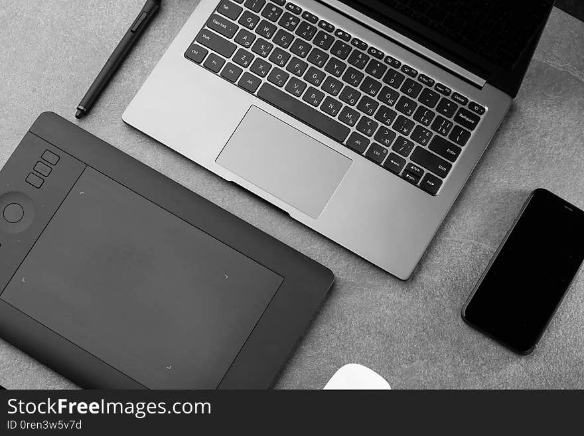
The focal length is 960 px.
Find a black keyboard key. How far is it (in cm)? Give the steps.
Position in the image: (216, 43)
Endpoints: (198, 34), (233, 52)
Span in pixels = sqrt((233 - 198)^2 + (52 - 34)^2) = 39 px
Actual span ≈ 3.7 cm
Depth = focal length * actual span / span in pixels = 960 * 3.7 / 39 = 91.1 cm
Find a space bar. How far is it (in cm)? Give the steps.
Position in the image: (303, 113)
Endpoints: (259, 88), (346, 136)
Span in pixels = sqrt((346 - 259)^2 + (136 - 88)^2) = 99 px
Actual span ≈ 9.4 cm
Depth = focal length * actual span / span in pixels = 960 * 9.4 / 99 = 91.2 cm
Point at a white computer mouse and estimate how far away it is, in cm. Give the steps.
Position in the image: (356, 378)
Endpoints: (331, 377), (389, 383)
Span in pixels = sqrt((389 - 331)^2 + (383 - 377)^2) = 58 px
Actual span ≈ 5.3 cm
Depth = focal length * actual span / span in pixels = 960 * 5.3 / 58 = 87.7 cm
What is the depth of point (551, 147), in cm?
92.4
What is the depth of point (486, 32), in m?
0.867
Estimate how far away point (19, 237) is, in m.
0.888
